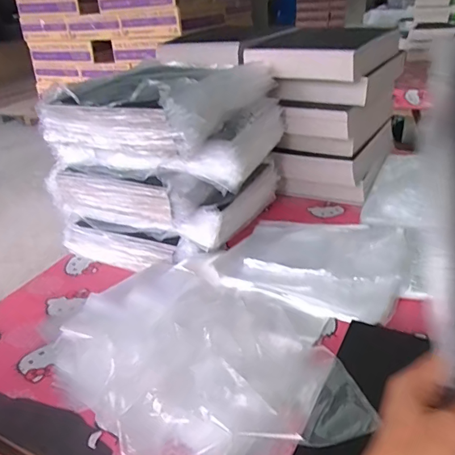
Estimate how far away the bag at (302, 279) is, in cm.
84.5
